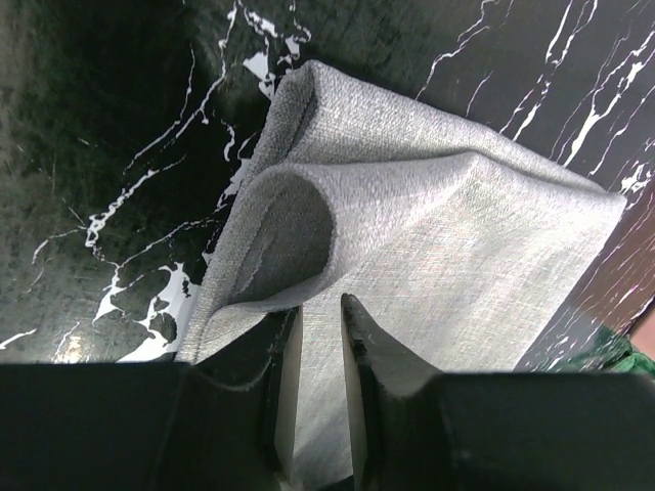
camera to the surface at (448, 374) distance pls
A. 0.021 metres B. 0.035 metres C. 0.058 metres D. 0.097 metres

B

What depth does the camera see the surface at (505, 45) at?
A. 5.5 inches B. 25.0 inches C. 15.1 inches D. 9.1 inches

A

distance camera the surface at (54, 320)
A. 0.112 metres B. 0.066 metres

A

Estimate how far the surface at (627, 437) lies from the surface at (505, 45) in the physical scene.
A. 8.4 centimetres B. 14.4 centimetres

B

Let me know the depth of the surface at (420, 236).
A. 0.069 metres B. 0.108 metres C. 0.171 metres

C

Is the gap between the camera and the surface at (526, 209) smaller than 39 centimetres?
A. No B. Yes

B

